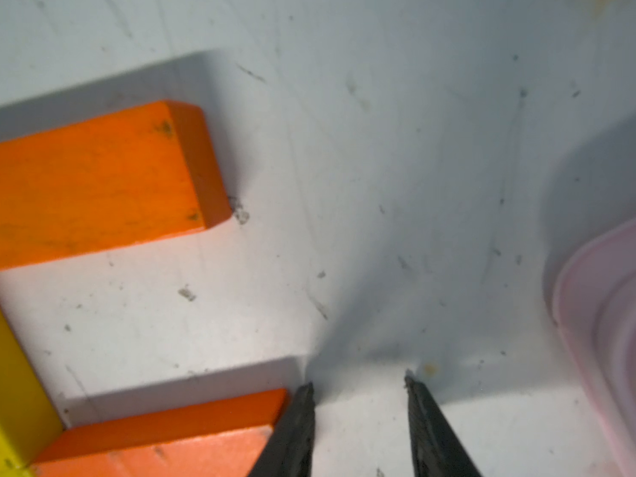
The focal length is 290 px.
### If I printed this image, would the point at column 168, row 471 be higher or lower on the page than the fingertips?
lower

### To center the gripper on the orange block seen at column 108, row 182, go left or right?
left

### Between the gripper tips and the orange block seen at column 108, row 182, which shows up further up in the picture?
the orange block seen at column 108, row 182

